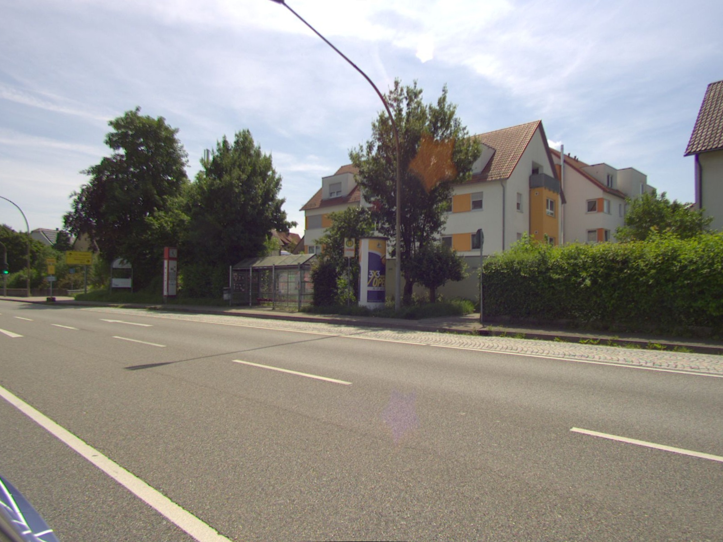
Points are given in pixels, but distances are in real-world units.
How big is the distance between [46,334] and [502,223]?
25.9m

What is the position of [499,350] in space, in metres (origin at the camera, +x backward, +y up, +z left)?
(-9.41, -1.61, -2.90)

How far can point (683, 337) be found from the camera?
1069cm

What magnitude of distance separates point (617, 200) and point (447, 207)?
3238 centimetres

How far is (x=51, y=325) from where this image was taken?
55.8 feet

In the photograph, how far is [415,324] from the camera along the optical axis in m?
15.5

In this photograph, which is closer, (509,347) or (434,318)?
(509,347)

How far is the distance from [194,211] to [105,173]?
1173cm

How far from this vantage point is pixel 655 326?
442 inches

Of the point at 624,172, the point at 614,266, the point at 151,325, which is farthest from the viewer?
the point at 624,172

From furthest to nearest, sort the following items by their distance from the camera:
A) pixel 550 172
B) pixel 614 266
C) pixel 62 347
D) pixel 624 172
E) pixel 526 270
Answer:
1. pixel 624 172
2. pixel 550 172
3. pixel 526 270
4. pixel 614 266
5. pixel 62 347

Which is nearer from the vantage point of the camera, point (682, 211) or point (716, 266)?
point (716, 266)

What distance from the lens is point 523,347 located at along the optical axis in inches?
388

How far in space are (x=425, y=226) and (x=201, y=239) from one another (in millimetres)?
14384

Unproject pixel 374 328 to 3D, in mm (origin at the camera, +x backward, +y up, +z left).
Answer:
(-15231, -1888, -434)

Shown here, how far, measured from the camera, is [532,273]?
13.4 m

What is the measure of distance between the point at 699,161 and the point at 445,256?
46.6ft

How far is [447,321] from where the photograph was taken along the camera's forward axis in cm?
1623

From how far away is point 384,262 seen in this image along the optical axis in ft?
61.8

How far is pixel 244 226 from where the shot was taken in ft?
87.0

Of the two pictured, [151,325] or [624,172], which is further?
[624,172]

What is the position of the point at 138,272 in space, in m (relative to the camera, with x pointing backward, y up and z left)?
(-33.43, -0.11, 16.51)

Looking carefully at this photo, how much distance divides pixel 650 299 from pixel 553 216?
2503cm
